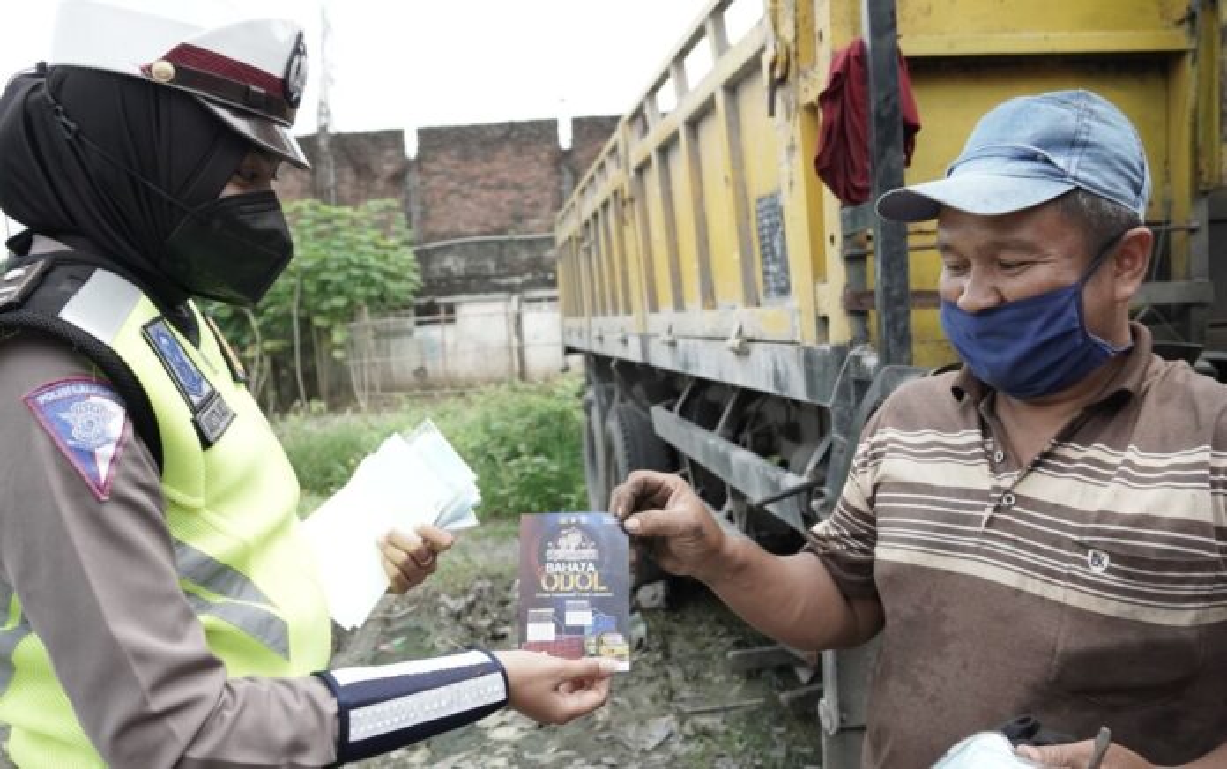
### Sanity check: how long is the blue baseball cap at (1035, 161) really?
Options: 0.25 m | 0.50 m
0.25 m

